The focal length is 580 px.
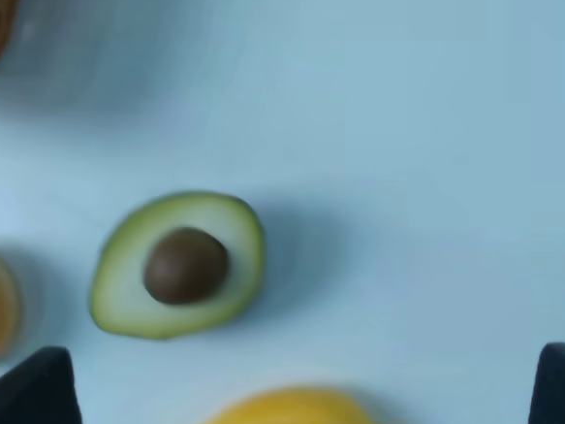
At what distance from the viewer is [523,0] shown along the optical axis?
28.0cm

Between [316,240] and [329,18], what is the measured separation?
0.11m

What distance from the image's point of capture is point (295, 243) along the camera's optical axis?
29.0 cm

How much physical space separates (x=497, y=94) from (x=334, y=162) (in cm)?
8.3

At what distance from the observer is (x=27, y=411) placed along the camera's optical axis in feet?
0.33

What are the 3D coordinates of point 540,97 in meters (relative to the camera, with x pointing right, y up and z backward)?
(0.122, 0.054, -0.279)

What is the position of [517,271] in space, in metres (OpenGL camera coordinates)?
(0.111, -0.028, -0.280)

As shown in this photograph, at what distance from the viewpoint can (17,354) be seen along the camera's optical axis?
0.993ft

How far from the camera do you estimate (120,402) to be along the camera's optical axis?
29.7cm

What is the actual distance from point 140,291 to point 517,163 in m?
0.19

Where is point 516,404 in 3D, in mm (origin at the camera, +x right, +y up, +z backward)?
(110, -91, -279)

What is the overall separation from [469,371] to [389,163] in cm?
10.6

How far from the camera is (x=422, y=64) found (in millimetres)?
284

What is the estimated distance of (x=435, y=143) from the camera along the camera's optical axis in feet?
0.93

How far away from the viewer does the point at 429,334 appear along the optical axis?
0.28m

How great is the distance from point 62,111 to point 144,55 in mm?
51

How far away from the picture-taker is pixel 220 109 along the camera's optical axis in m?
0.29

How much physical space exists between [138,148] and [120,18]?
0.07 metres
